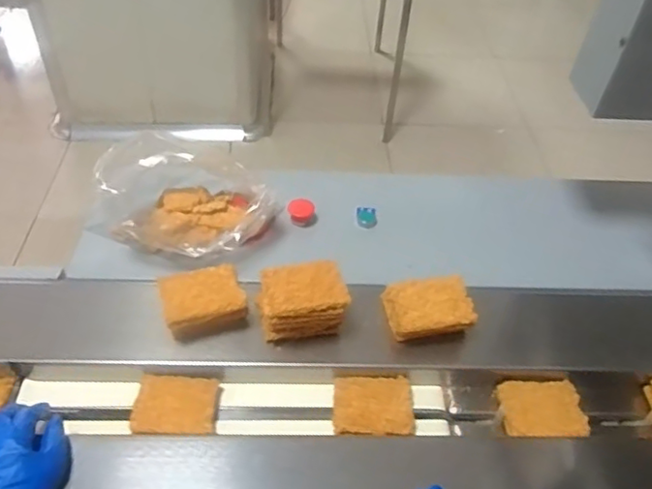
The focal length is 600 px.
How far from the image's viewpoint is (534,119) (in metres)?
2.536

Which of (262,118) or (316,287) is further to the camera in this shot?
(262,118)

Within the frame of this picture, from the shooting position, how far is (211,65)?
211.9cm

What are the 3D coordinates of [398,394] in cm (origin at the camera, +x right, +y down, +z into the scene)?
(8.2, 17.0, 67.5)

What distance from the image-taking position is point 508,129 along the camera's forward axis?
246.5cm

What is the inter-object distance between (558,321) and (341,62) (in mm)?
2076

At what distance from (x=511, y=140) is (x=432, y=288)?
1820mm

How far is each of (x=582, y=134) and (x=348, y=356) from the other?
6.628 feet

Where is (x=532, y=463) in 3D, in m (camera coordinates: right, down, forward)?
(0.362, 0.384, 1.049)

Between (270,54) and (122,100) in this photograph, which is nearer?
(122,100)

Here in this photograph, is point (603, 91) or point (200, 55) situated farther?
point (200, 55)

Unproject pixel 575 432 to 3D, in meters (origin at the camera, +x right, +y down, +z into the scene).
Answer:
(0.281, 0.212, 0.674)

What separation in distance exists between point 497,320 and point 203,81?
59.40 inches

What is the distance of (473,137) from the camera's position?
2.414 meters

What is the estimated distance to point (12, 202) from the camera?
77.45 inches

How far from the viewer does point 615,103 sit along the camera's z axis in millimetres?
743

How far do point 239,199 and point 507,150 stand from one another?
1673 mm

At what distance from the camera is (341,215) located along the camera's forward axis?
0.921 meters

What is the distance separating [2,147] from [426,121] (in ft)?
5.467

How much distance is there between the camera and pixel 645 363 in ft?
3.316

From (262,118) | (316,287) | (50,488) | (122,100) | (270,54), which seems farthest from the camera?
(270,54)

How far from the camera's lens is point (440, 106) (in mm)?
2661

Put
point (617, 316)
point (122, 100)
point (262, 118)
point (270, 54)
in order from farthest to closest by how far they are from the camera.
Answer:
point (270, 54) → point (262, 118) → point (122, 100) → point (617, 316)
